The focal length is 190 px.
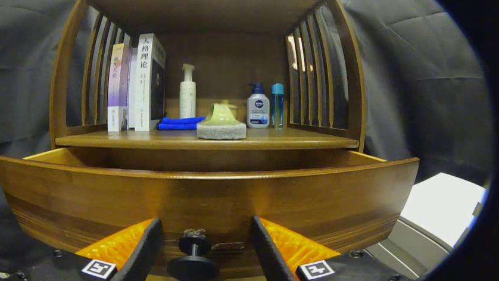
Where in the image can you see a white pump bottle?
(186,92)

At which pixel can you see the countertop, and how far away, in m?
(303, 142), 0.285 m

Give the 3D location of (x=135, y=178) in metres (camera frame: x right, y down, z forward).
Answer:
(-0.081, 0.032, 0.122)

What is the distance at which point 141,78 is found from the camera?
14.33 inches

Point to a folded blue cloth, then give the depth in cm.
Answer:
(181,121), 42.6 cm

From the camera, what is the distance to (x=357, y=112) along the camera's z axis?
0.994ft

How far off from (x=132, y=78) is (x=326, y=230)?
0.494m

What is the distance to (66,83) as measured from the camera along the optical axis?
0.730 feet

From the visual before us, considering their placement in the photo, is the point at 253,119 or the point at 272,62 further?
the point at 272,62

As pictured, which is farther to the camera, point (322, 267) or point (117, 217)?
point (117, 217)

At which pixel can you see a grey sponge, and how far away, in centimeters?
(220, 130), 27.2 centimeters

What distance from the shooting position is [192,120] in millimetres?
438

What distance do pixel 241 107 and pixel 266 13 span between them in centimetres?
34.4

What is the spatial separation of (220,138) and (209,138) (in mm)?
17

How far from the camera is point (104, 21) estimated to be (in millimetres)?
318

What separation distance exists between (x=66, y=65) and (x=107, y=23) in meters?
0.234

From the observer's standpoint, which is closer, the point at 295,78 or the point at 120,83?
the point at 120,83

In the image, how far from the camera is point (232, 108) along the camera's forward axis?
1.669 feet

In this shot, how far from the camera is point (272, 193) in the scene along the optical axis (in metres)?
0.144

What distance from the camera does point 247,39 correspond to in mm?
588

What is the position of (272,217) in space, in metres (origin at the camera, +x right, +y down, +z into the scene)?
(0.021, 0.071, 0.148)
